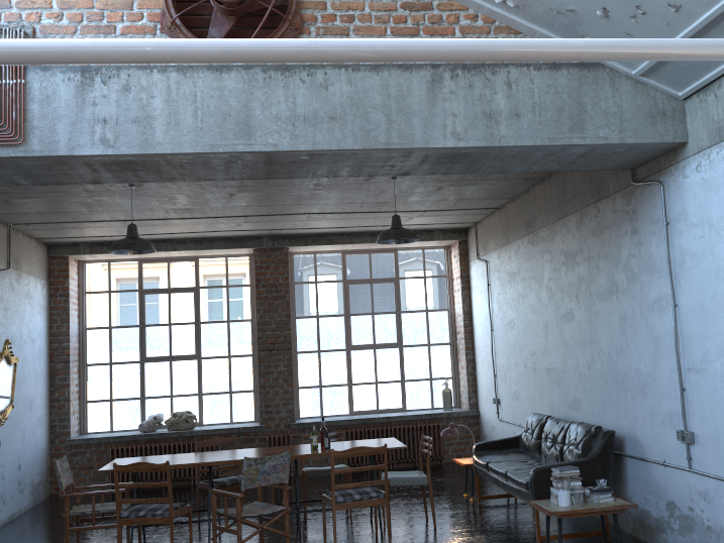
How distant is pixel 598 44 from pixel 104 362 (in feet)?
42.8

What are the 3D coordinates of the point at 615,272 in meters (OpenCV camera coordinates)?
(2.50, 0.01, 8.70)

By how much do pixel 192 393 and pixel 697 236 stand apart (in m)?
10.3

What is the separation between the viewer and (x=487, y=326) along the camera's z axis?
1413 cm

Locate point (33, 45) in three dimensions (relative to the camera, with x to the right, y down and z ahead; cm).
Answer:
(-122, -84, 340)

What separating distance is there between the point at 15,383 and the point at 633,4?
9862mm

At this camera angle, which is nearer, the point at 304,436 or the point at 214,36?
the point at 214,36

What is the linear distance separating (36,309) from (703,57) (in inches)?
472

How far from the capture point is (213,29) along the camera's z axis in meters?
6.95

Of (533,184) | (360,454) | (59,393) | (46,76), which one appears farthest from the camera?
(59,393)

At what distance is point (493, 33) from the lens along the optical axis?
23.1 ft

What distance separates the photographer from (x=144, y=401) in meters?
15.3

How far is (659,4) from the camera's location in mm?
5879

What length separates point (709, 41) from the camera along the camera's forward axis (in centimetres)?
368

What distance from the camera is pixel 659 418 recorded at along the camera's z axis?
7857 mm

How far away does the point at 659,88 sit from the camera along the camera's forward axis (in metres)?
7.00

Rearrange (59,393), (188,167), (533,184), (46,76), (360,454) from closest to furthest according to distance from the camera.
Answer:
(46,76) → (188,167) → (360,454) → (533,184) → (59,393)

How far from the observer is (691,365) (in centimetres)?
719

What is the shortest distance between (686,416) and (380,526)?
11.7 ft

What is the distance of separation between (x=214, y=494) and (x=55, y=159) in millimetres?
3816

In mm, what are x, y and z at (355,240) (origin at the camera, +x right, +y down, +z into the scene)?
(-96, -518, 15038)

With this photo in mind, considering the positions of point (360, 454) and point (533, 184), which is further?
point (533, 184)

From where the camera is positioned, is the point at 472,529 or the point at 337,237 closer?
the point at 472,529
